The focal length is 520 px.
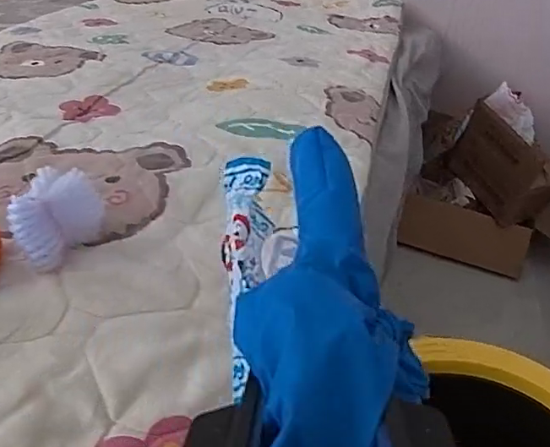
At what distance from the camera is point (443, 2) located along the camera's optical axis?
147.9cm

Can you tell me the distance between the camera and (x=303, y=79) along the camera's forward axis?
810 millimetres

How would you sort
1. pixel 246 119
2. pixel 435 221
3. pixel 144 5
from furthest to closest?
1. pixel 435 221
2. pixel 144 5
3. pixel 246 119

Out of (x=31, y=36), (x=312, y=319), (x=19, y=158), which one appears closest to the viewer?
(x=312, y=319)

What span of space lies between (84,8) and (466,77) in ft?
3.88

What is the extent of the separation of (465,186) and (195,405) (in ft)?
4.48

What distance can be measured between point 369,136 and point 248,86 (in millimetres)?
209

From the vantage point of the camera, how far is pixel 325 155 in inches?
6.26

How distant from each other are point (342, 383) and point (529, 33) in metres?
1.66

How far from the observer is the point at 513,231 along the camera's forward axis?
1.38 meters

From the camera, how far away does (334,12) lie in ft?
4.66

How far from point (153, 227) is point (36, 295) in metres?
0.12

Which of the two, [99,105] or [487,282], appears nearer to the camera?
[99,105]

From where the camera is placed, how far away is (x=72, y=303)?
13.30 inches

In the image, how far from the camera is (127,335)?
323 millimetres

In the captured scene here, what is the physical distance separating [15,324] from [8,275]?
0.06 meters

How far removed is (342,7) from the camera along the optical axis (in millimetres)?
1441

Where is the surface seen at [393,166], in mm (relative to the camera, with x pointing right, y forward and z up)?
(153, 664, 74)

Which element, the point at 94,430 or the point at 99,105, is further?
the point at 99,105

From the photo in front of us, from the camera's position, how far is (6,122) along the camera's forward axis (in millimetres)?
582

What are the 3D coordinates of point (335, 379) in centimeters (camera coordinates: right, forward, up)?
(1.1, 9.4, -2.9)

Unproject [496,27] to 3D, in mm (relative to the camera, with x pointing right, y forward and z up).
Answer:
(686, 1451, 626)

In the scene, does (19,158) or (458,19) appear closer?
(19,158)
